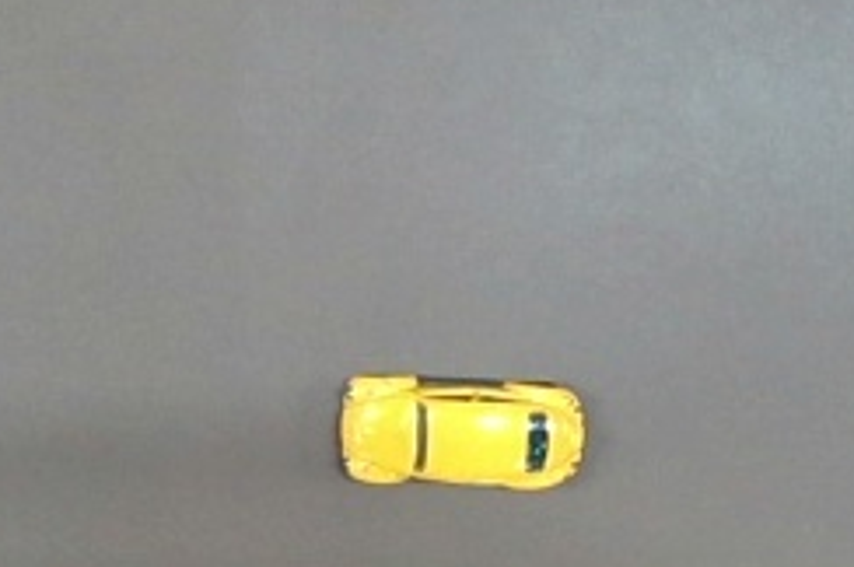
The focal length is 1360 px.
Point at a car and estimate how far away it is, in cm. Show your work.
Position in the image: (463, 432)
Edges: (337, 427), (585, 439)
Span in pixels = sqrt((585 - 337)**2 + (439 - 427)**2) = 248 px
Real span ~ 10.6 cm
Distance from the camera = focal length * real span / span in pixels = 1360 * 10.6 / 248 = 58.1 cm
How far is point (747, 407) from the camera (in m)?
0.603
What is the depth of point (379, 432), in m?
0.571
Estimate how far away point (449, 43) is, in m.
0.591
